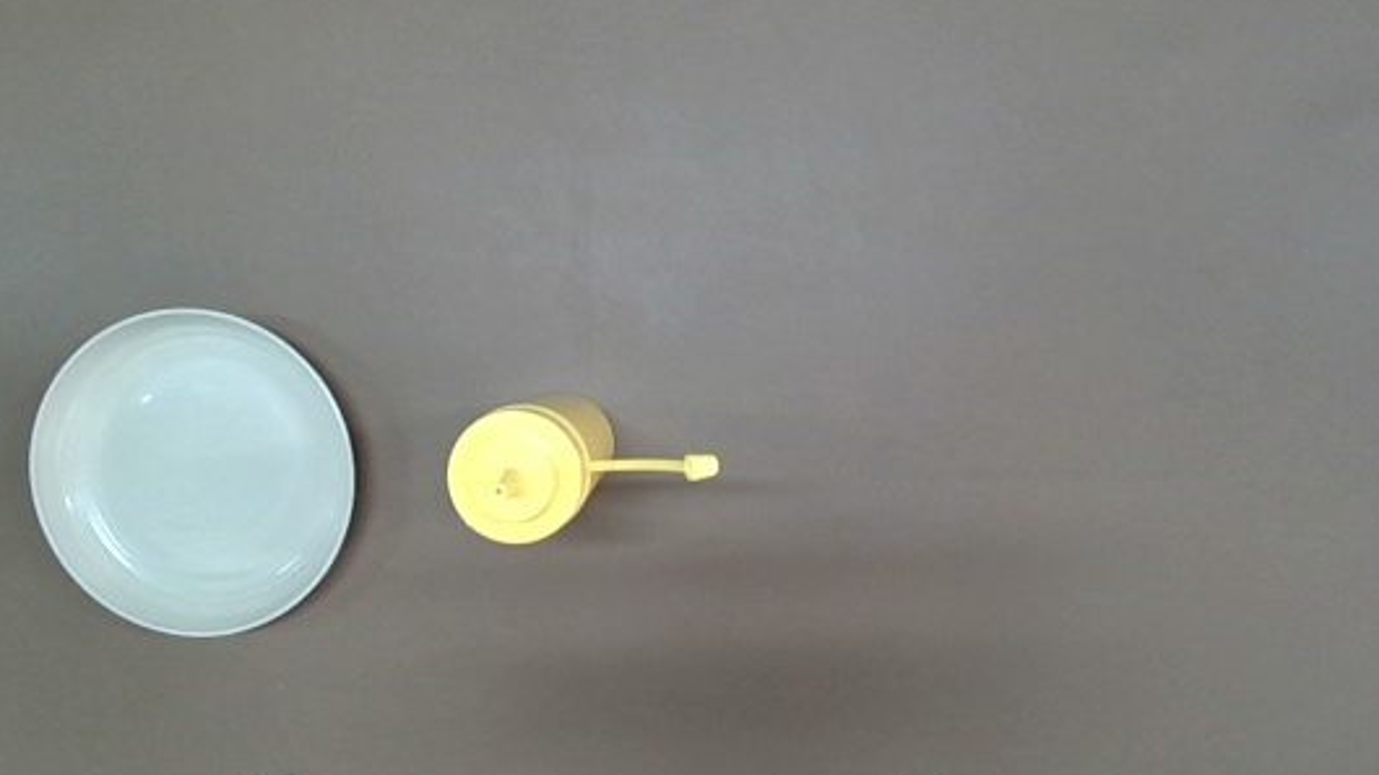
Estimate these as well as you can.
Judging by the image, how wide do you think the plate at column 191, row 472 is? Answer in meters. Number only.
0.198

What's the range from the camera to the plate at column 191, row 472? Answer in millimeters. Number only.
623

